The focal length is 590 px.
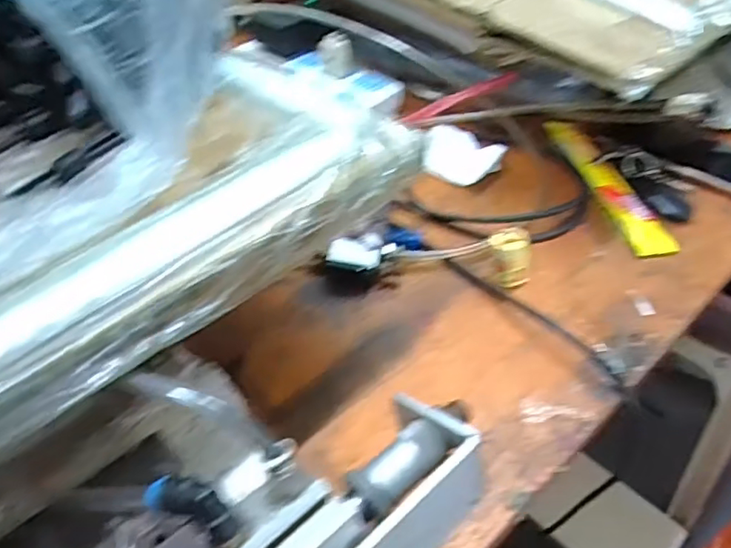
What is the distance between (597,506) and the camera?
32.89 inches

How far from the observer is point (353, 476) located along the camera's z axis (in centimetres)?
27.4

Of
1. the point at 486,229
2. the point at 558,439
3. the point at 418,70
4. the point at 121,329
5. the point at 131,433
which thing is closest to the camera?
the point at 121,329

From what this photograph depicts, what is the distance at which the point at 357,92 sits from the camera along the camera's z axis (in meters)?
0.623

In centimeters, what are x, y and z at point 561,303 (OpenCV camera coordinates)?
(14.6, 2.2, 44.3)

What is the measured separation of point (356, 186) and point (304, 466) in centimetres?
16.4

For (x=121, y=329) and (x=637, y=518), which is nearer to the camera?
(x=121, y=329)

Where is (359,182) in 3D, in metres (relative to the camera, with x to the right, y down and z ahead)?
(-0.003, -0.047, 0.306)

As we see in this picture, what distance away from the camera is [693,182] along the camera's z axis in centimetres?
56.1

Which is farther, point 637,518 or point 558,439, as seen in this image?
point 637,518

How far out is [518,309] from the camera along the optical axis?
1.441 feet

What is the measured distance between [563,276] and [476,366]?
11.8 centimetres

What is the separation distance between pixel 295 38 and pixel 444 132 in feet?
0.710

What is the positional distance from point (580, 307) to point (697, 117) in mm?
187

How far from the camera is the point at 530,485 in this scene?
0.340 meters

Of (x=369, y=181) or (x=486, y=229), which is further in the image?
(x=486, y=229)

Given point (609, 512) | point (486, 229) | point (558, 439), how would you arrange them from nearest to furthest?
point (558, 439), point (486, 229), point (609, 512)

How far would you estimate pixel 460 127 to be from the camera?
1.903 ft

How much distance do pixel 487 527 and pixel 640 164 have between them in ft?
1.290

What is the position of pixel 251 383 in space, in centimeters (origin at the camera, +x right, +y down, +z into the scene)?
(-7.4, 7.1, 38.4)

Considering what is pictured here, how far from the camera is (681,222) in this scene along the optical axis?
52.4 cm

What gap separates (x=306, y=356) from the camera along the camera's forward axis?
40.5 centimetres

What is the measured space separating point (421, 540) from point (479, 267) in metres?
0.254
